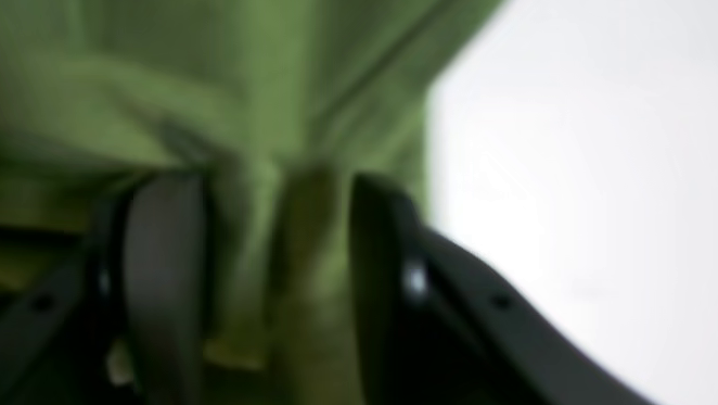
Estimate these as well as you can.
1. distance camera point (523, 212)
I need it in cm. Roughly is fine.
16 cm
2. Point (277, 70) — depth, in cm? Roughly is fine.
13 cm
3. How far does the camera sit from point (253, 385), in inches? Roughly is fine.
6 in
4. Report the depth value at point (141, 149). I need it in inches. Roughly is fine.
5 in
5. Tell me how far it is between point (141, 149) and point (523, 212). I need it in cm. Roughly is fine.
10 cm
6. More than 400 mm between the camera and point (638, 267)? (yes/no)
no
